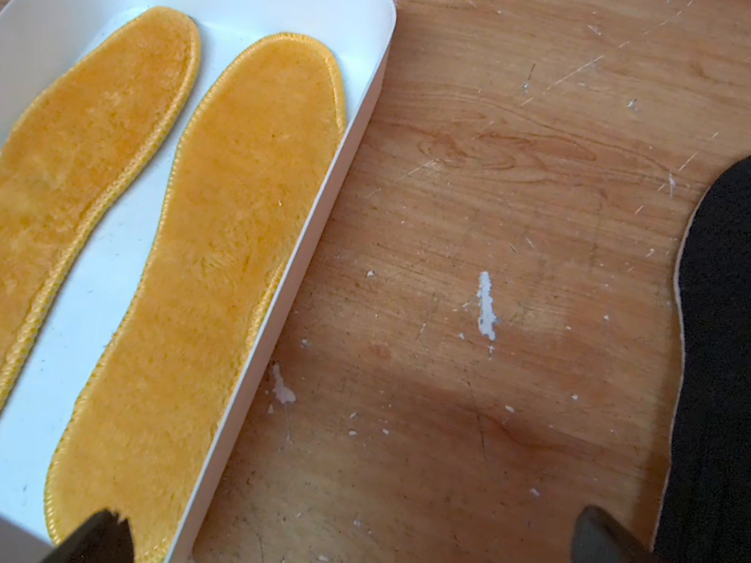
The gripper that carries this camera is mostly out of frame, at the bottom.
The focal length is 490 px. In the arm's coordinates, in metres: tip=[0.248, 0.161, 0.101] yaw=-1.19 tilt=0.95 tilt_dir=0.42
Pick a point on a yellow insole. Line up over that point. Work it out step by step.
Yellow insole: at (91, 131)
Spot straight below the gripper: (364, 535)
Offset right in the image ≈ -0.132 m
Offset up in the image ≈ 0.163 m
Image right, in the arm's axes = (cos(yaw), sin(yaw)) = (cos(-1.19), sin(-1.19)) = (0.372, -0.928)
Image up, in the arm's axes = (-sin(yaw), cos(yaw)) = (0.928, 0.372)
Move = offset right · image right + offset up · image up = -0.132 · (0.372, -0.928) + 0.163 · (0.928, 0.372) = (0.102, 0.183) m
Goal = tip + move = (0.248, 0.161) + (0.102, 0.183) = (0.350, 0.344) m
Distance to move = √(0.102² + 0.183²) = 0.210 m
Lined up before the move (within 0.02 m)? 0.210 ≥ 0.02, so no
